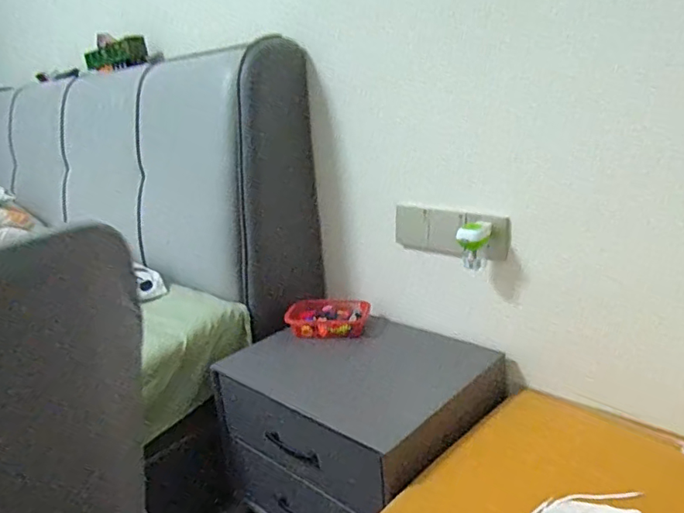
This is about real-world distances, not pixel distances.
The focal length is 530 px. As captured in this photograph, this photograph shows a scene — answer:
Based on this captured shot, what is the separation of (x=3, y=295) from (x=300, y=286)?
89.3 centimetres

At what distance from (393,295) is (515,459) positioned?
1.558 ft

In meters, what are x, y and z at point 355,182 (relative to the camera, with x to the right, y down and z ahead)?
(0.031, -0.176, 1.269)

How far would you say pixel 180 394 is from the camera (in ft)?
3.60

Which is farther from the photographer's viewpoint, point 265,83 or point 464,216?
point 265,83

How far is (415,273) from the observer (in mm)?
1193

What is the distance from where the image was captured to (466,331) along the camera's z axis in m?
1.14

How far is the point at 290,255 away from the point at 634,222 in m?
0.71

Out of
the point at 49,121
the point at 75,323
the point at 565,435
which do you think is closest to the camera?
the point at 75,323

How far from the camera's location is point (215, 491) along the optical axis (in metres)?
1.09

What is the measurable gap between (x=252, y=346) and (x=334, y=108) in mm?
583

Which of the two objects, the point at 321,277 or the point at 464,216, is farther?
the point at 321,277

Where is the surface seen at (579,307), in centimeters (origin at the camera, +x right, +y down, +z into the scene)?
(46.5, 9.9, 105.2)

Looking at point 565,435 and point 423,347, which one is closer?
point 565,435

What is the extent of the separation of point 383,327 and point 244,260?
1.180 feet

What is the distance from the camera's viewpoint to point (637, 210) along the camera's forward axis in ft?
3.35

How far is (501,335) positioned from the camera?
1.09m

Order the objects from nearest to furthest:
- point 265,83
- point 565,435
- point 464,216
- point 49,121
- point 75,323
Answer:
point 75,323, point 565,435, point 464,216, point 265,83, point 49,121

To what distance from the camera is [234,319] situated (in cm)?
117.9

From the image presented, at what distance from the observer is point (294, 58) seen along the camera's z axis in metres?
1.20

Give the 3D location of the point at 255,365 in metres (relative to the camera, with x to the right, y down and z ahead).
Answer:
(-0.195, 0.245, 1.199)

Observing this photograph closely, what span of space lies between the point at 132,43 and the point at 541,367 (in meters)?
1.40

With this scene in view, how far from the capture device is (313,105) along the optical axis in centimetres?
124.7
